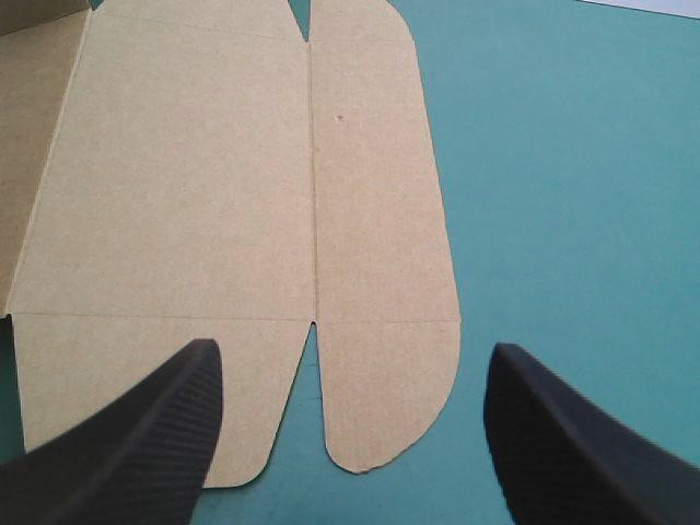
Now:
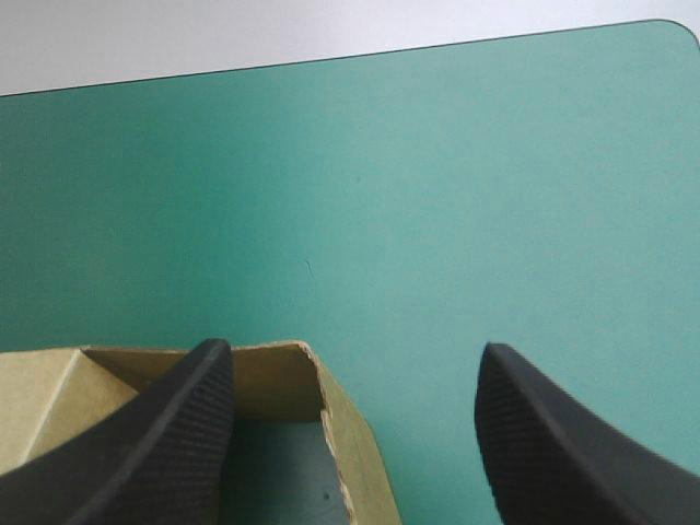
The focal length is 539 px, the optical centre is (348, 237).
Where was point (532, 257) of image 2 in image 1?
[574, 170]
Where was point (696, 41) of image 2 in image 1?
out of view
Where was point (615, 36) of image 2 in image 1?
[669, 20]
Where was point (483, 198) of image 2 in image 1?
[536, 114]
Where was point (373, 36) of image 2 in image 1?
out of view
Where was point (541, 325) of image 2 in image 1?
[575, 226]
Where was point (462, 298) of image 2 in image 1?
[503, 188]
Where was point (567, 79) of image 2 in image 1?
[624, 41]
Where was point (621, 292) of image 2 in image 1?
[652, 215]
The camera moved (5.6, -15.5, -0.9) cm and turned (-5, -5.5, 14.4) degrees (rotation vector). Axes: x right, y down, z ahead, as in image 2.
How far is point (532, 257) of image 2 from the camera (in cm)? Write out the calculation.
Same point in image 1: (574, 170)
Lens distortion: small
With the camera's turn undone = (574, 170) rotated by (5, 5.5, -14.4) degrees = (610, 53)
Parallax in y = 53 - 257 = -204 px
Pixels from centre = 53 - 237 = -184 px
Depth = (focal length * move down - pixels from centre * move ahead) / parallax = (539 * (-15.5) - (-184) * (-0.9)) / (-204) = (-8354.5 - 165.6) / (-204) = -8520.1 / (-204) = 41.8 cm
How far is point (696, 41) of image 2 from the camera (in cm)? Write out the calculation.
Same point in image 1: out of view, so can't triangulate
Estimated depth ≈ 48.4 cm
